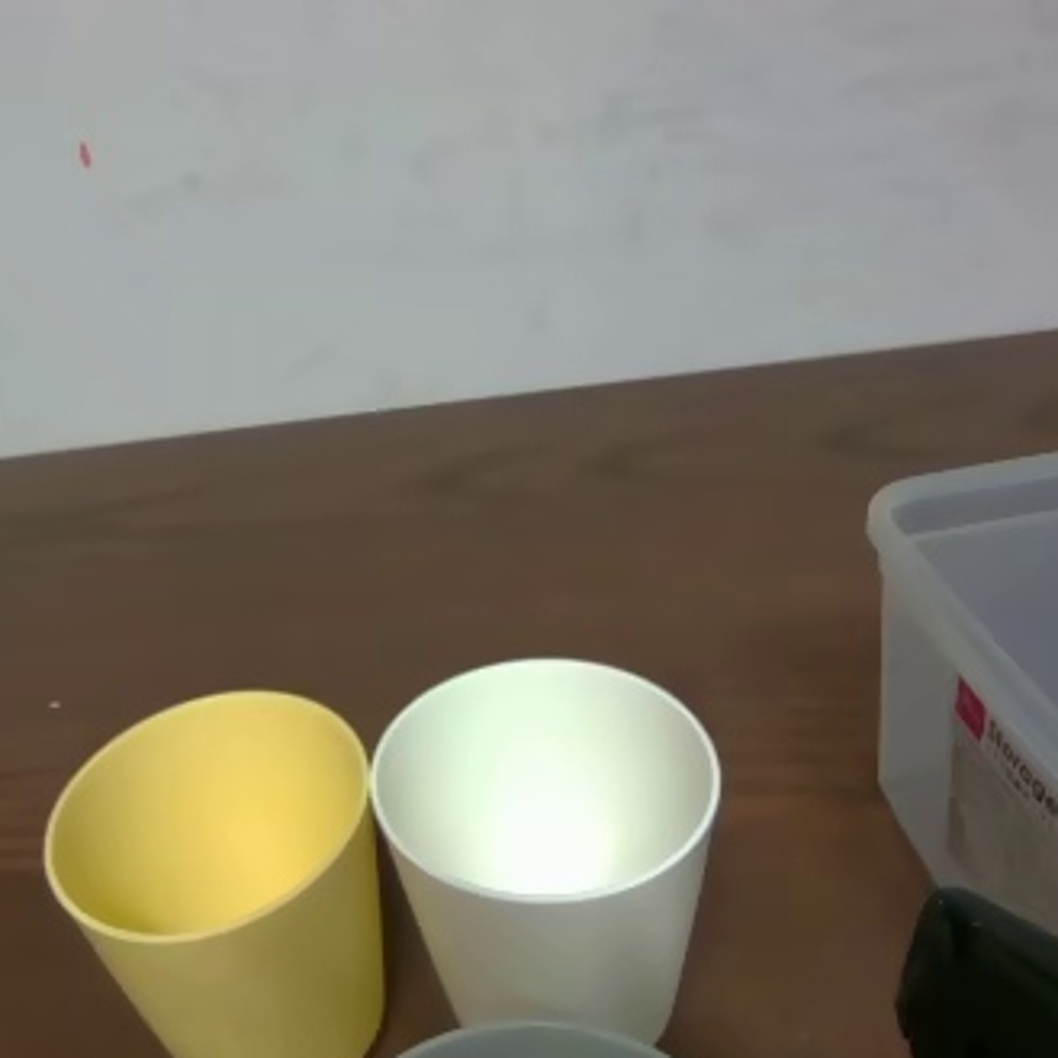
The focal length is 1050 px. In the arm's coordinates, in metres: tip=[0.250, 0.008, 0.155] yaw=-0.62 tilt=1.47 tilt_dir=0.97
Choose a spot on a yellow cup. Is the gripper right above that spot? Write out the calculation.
Yellow cup: at (207, 824)
Where the gripper would land: below the image
Gap right in the image ~ -0.062 m
Gap up in the image ~ 0.137 m
Image right, in the arm's axes = (cos(yaw), sin(yaw)) = (cos(-0.62), sin(-0.62)) = (0.814, -0.581)
Image up, in the arm's axes = (-sin(yaw), cos(yaw)) = (0.581, 0.814)
Move = gap right * image right + gap up * image up = -0.062 * (0.814, -0.581) + 0.137 * (0.581, 0.814) = (0.029, 0.148) m
New position = tip + move = (0.250, 0.008) + (0.029, 0.148) = (0.279, 0.156) m
Distance to move = sqrt(0.029**2 + 0.148**2) = 0.151 m
Lined up (within 0.02 m)? 0.151 >= 0.02, so no
